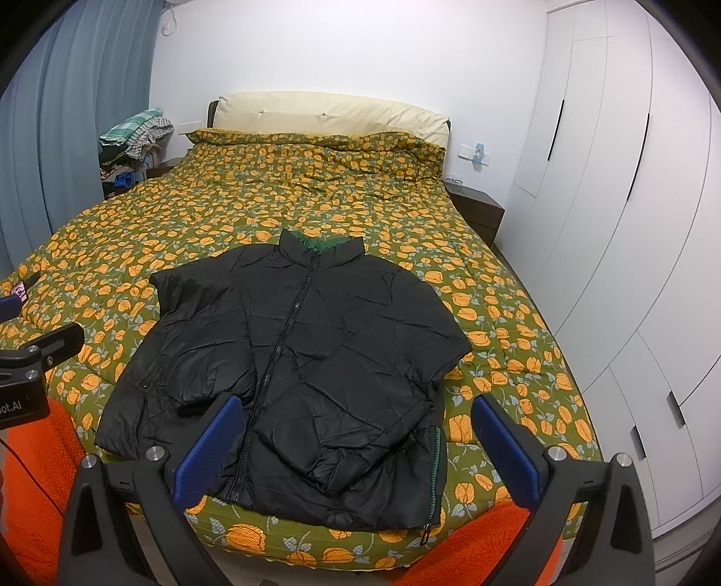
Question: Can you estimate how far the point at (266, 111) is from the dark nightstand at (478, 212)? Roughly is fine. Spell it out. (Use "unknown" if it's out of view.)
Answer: one thousand five hundred seventy-nine millimetres

